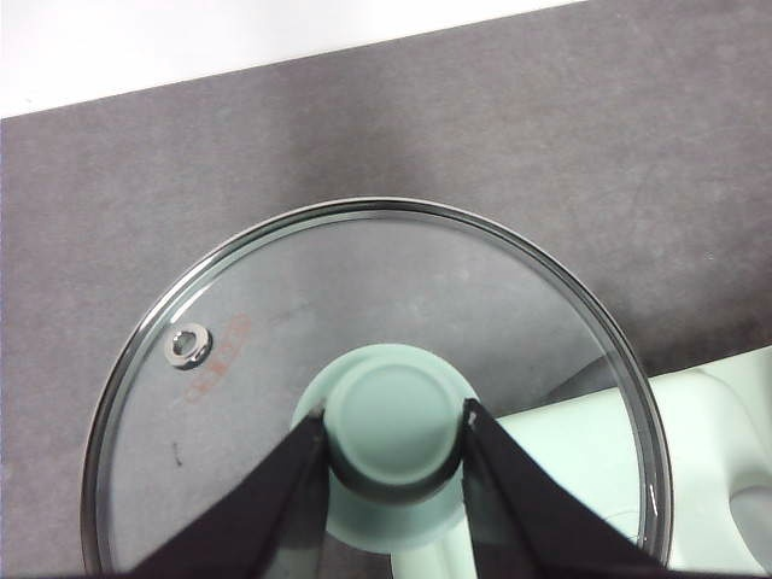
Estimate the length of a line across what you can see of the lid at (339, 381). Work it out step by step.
True size ≈ 15.0 cm
Endpoints: (107, 387), (643, 375)
Size in pixels = √((643 - 107)² + (387 - 375)²) = 536 px
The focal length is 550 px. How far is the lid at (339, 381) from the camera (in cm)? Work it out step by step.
Distance from the camera = focal length · true size / size in pixels = 550 · 15.0 / 536 = 15.4 cm
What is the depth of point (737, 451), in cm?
26.2
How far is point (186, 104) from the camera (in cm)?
42.6
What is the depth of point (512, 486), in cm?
8.5
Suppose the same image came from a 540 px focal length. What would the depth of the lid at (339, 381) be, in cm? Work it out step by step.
Distance from the camera = focal length · true size / size in pixels = 540 · 15.0 / 536 = 15.1 cm
